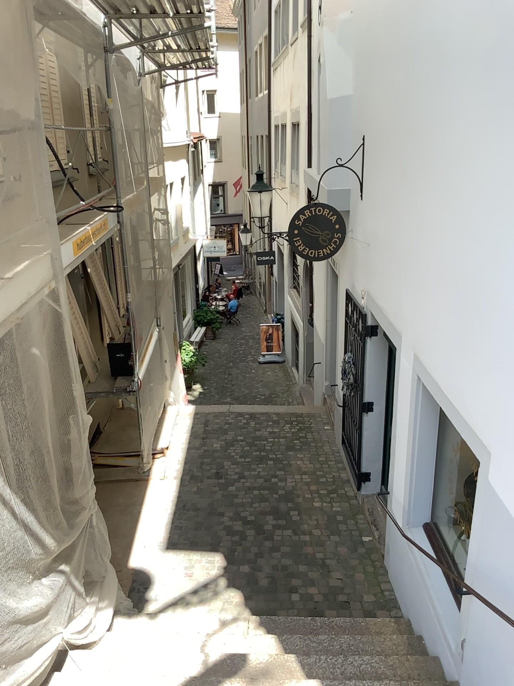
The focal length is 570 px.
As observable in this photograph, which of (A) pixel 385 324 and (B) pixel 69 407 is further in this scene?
(A) pixel 385 324

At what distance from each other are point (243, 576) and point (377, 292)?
8.92ft

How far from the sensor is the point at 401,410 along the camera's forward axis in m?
4.57

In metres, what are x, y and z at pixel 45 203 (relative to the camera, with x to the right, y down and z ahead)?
(-1.20, -0.77, 3.22)

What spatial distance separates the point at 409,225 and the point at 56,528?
296 centimetres

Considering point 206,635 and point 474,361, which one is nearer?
point 474,361

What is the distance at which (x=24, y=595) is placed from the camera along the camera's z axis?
2799 mm

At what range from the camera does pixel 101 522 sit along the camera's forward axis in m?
4.59

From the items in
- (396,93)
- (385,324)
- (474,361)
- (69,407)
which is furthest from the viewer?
(385,324)

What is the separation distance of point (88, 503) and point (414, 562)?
98.3 inches

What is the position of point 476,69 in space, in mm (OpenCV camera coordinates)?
(1030, -1277, 2691)

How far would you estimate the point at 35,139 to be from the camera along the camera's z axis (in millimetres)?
2988

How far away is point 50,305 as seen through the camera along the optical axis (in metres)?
3.38

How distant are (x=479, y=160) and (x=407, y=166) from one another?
1.26m

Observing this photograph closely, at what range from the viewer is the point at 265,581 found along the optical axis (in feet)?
15.9

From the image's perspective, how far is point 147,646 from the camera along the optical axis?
3875mm

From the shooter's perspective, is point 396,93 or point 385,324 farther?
point 385,324

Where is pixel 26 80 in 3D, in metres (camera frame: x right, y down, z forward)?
(-1.15, -1.30, 2.85)

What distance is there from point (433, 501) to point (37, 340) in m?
3.01

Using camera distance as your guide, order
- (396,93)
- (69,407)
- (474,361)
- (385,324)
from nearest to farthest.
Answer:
1. (474,361)
2. (69,407)
3. (396,93)
4. (385,324)

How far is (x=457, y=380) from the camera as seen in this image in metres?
3.12

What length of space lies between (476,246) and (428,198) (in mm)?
805

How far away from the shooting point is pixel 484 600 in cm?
281
